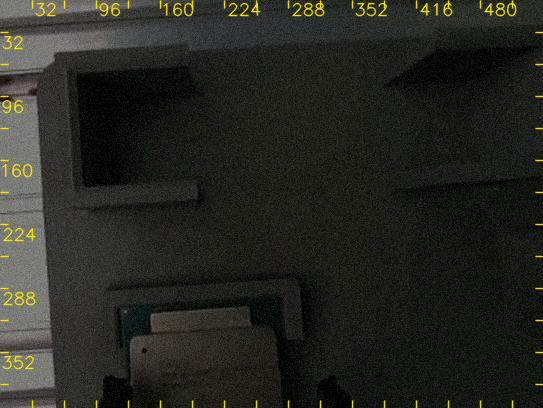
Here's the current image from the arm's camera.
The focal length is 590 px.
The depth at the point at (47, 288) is 17.2 cm.
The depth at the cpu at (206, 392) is 16.4 cm.
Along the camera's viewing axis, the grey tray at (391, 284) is 18.7 cm out.
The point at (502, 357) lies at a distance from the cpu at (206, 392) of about 9.4 cm.
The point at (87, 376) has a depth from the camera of 17.3 cm.
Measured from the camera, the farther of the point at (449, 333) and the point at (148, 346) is the point at (449, 333).
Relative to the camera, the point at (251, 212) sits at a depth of 18.1 cm.
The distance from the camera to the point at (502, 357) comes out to 19.2 cm.
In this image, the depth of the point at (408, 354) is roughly 18.8 cm.
